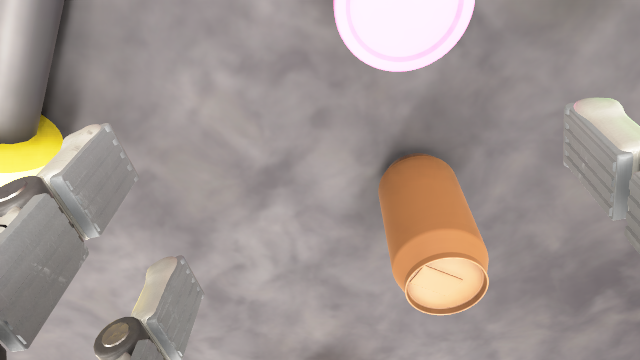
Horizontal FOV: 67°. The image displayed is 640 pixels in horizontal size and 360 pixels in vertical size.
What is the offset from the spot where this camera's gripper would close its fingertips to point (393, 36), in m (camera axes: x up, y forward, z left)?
(0.063, 0.063, -0.023)

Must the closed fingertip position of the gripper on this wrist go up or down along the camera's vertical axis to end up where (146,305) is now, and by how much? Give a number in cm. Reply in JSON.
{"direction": "down", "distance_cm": 4.0}

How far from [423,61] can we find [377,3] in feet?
0.111

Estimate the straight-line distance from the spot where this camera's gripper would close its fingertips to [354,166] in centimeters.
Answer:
17.4

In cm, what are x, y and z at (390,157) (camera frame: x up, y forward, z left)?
(1.5, 32.4, -4.7)

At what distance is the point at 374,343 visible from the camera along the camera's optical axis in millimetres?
436

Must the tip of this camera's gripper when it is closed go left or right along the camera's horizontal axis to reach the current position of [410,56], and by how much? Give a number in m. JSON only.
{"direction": "right", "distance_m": 0.032}

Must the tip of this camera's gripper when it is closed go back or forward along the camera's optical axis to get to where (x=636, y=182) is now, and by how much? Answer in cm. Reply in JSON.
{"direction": "back", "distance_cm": 4.7}

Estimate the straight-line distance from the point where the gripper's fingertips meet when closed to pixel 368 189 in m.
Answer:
0.186

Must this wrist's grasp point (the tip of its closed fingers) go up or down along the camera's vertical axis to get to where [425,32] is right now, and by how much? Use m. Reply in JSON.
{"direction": "up", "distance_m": 0.065}

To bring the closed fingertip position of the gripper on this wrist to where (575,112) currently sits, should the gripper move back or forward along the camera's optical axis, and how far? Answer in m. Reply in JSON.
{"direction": "back", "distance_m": 0.021}

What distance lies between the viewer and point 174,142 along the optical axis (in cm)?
31.6

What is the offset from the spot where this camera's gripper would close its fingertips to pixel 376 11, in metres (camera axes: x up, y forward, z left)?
(0.072, 0.057, -0.015)

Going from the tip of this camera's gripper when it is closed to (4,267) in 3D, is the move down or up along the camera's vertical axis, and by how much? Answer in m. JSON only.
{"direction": "down", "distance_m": 0.018}

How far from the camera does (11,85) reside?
248mm

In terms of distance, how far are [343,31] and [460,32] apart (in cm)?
5.2

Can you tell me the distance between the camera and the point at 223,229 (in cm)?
35.8

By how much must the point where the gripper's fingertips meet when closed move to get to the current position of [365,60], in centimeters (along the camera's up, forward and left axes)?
(5.4, 6.7, -1.1)

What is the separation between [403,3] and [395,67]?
28mm

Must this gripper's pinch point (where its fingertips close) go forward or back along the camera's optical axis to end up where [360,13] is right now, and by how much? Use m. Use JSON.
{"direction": "forward", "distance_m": 0.057}
